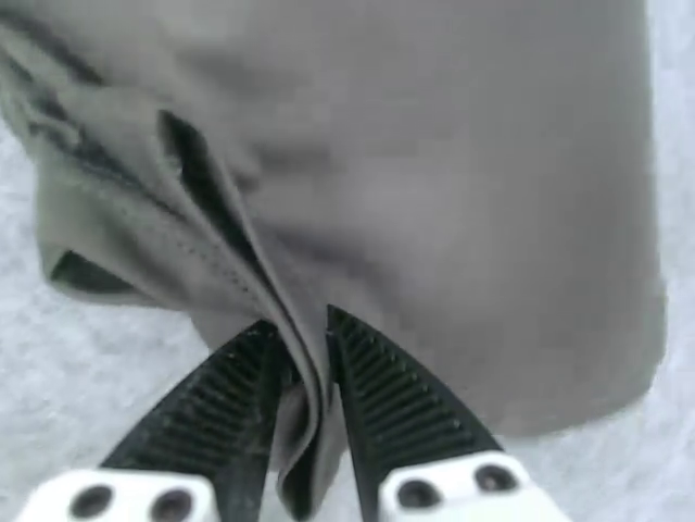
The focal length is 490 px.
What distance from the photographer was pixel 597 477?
0.685ft

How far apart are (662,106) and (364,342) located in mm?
107

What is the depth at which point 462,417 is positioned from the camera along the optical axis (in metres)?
0.091

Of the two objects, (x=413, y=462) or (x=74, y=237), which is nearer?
(x=413, y=462)

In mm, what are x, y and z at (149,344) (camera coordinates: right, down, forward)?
(-62, 29, 158)

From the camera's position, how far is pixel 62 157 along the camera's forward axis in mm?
128

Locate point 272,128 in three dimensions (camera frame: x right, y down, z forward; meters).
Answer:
(-0.018, -0.032, 0.127)

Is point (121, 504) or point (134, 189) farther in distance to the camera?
point (134, 189)

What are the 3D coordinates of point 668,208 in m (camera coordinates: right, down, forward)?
(0.101, -0.014, 0.153)

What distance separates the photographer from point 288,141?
128 mm

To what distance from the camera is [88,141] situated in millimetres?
127

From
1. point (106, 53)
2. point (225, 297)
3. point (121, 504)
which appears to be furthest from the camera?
point (225, 297)

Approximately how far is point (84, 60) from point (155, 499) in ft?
0.333

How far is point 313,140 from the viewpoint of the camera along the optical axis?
0.128 m

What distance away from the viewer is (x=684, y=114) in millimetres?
139

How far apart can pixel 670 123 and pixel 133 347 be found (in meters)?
0.174

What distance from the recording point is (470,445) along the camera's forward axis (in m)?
0.085

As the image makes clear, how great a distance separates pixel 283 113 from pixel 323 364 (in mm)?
63

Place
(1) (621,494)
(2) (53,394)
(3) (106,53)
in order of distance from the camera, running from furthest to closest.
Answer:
(1) (621,494) > (2) (53,394) > (3) (106,53)

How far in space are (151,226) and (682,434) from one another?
218 mm

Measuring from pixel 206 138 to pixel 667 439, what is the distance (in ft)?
0.696

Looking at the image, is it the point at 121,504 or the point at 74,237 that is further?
the point at 74,237

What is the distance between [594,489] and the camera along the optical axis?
0.212 metres
